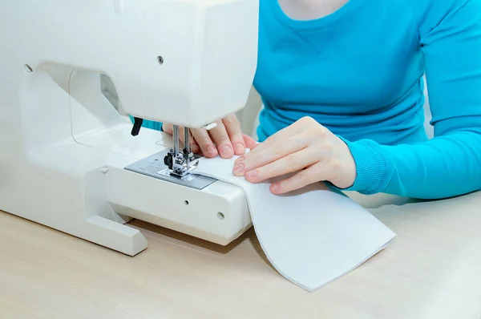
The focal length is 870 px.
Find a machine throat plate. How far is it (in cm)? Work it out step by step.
Location: (163, 171)
Edge pixels: (125, 167), (213, 182)
Size in the image = √((213 − 125)² + (182 − 167)²) = 89 px
True size ≈ 10.8 cm
Distance = focal length × true size / size in the image = 870 × 10.8 / 89 = 105.6 cm
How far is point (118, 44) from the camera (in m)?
0.97
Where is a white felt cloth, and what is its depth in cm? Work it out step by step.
Location: (307, 228)
Edge pixels: (195, 171), (368, 258)
Size in the image = √((368 − 195)² + (258 − 171)²) = 194 px
True size ≈ 23.0 cm
Distance = focal length × true size / size in the image = 870 × 23.0 / 194 = 103.1 cm
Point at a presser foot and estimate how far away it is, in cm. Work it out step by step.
Location: (180, 163)
Edge pixels: (163, 160), (198, 164)
Size in the image = √((198 − 163)² + (164 − 160)²) = 35 px
True size ≈ 4.2 cm
Distance = focal length × true size / size in the image = 870 × 4.2 / 35 = 104.4 cm
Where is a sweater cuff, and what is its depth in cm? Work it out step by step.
Location: (368, 167)
Edge pixels: (361, 139), (373, 193)
Size in the image = √((373 − 361)² + (193 − 139)²) = 55 px
True size ≈ 7.0 cm
Distance = focal length × true size / size in the image = 870 × 7.0 / 55 = 110.7 cm
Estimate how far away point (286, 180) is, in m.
1.04
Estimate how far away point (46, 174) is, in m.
1.09
